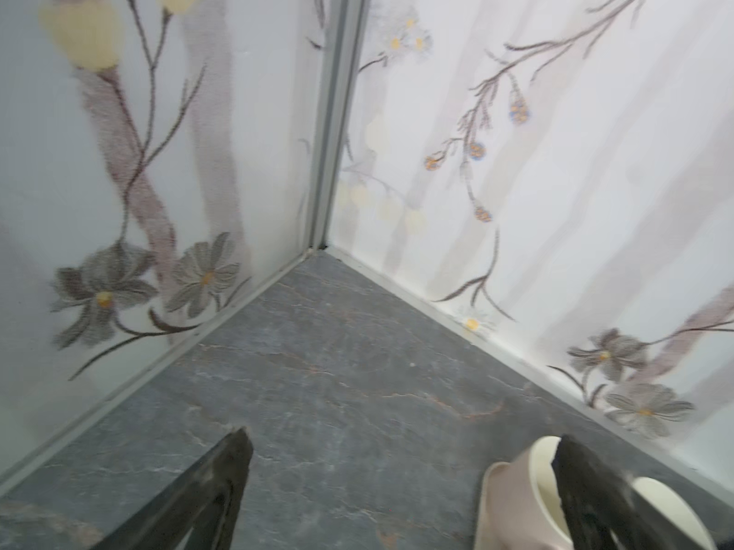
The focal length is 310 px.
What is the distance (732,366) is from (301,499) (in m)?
0.536

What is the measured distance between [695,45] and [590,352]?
1.177 ft

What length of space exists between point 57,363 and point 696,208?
64.7 centimetres

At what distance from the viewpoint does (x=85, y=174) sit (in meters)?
0.248

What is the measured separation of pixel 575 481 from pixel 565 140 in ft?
1.192

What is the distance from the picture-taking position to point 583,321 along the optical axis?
16.38 inches

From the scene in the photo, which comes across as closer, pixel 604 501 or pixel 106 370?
pixel 604 501

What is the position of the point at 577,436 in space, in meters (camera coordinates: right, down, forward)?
(0.292, 0.210, 0.399)

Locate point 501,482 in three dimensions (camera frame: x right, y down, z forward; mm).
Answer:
(132, 191, 291)

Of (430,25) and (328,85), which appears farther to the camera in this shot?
(328,85)

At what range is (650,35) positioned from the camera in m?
0.257

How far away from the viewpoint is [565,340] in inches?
17.41

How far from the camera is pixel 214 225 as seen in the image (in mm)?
378

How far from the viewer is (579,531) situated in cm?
7.4

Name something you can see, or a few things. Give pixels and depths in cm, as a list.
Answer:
- pale pink mug (517, 495): 25.9 cm

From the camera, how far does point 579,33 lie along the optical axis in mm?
280

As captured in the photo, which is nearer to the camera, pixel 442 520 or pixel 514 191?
pixel 442 520

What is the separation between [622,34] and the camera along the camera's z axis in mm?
265
